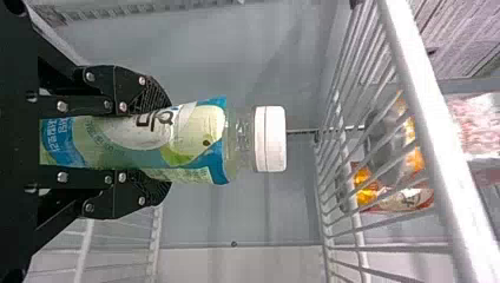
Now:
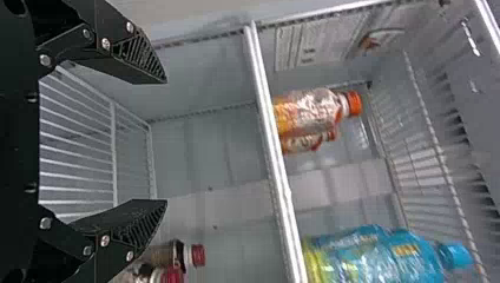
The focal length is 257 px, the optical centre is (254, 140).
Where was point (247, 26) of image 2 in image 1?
out of view
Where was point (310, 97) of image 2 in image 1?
[481, 106]
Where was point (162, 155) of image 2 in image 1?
[178, 184]
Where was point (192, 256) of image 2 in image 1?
out of view
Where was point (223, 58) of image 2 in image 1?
[294, 45]
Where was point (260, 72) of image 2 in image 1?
[404, 30]
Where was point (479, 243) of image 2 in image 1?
out of view
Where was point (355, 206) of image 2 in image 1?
out of view
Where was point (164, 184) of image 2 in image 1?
[173, 226]
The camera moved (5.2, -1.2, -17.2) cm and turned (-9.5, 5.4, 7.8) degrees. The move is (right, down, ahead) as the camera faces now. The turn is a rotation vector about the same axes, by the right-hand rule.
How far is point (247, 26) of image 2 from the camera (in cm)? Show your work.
In image 1: out of view, so can't triangulate
Depth ≈ 32.1 cm
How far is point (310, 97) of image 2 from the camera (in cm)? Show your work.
In image 1: (481, 106)
Lens distortion: small
With the camera's turn undone = (481, 106) rotated by (9.5, -5.4, -7.8) degrees = (441, 37)
Shift in x = 441 - 310 = 131 px
Pixels from centre = 441 - 254 = 187 px
Depth = (focal length × move right - pixels from centre × move ahead) / shift = (257 × 5.2 - 187 × (-17.2)) / 131 = (1336.4 - (-3216.4)) / 131 = 4552.8 / 131 = 34.8 cm
